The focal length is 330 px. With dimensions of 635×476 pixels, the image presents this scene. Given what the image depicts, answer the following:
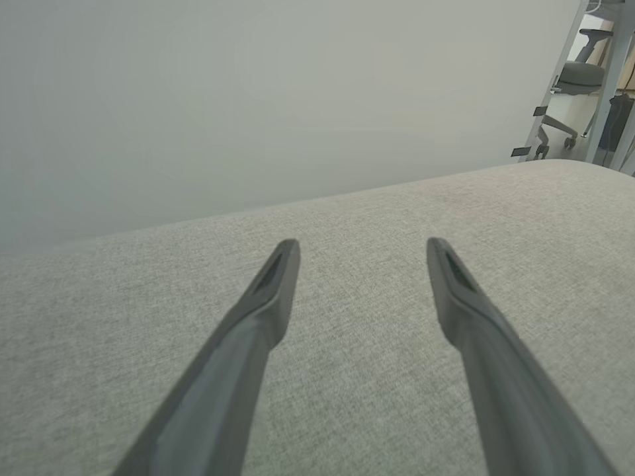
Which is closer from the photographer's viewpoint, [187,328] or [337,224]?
[187,328]

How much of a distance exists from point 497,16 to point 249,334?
648 millimetres

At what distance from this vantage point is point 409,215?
0.26 m

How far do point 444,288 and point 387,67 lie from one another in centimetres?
47.3

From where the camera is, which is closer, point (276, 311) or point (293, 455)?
point (276, 311)

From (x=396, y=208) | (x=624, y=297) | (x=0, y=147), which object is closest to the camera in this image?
(x=624, y=297)

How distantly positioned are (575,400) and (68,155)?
0.49 m

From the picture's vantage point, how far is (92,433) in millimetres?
114

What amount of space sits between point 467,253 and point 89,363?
212 millimetres

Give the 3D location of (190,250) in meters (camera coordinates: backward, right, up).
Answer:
(-0.209, -0.078, -0.007)

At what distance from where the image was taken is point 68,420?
117 mm

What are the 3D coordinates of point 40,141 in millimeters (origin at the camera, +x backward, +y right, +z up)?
(-363, -299, 105)

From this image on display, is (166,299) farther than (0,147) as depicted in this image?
No

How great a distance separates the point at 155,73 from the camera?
0.37 metres

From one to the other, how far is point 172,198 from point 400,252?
0.35 metres

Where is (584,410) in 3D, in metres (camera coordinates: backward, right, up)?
(-0.122, 0.110, -0.072)

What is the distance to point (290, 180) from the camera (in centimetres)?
50.9

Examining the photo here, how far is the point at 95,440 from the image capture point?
112 mm

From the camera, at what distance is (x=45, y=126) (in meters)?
0.36

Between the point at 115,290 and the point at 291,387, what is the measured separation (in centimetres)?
10.7

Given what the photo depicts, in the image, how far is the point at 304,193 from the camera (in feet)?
1.75

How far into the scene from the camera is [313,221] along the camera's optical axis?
0.25 m

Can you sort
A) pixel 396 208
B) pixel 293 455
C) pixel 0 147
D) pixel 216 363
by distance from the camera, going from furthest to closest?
pixel 0 147 > pixel 396 208 > pixel 293 455 > pixel 216 363
